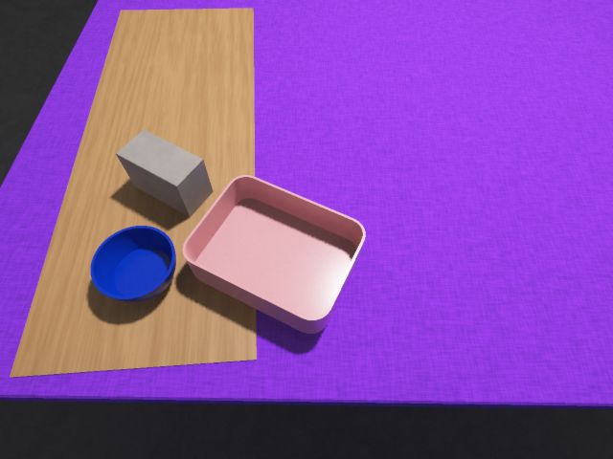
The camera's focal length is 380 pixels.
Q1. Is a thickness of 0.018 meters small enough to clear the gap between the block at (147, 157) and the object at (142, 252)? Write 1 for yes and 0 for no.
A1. 1

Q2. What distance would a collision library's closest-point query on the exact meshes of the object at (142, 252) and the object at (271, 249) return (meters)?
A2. 0.009

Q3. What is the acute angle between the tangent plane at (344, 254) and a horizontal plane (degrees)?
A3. 0

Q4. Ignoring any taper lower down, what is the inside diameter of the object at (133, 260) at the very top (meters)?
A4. 0.072

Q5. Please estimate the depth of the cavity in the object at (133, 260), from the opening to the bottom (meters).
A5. 0.027

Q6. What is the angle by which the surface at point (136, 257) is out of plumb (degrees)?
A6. 90

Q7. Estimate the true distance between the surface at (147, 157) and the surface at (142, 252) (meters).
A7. 0.100

